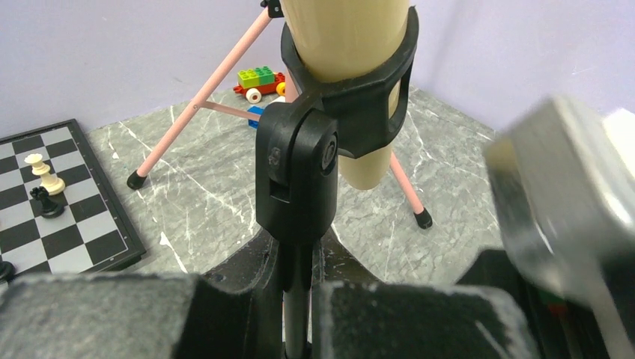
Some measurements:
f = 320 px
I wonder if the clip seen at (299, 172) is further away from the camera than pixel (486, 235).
no
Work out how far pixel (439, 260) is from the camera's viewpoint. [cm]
40.7 cm
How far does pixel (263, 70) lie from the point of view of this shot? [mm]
631 mm
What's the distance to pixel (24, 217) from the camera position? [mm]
380 mm
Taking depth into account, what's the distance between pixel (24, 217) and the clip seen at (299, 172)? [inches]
18.0 in
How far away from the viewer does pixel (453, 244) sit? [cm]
42.6 cm
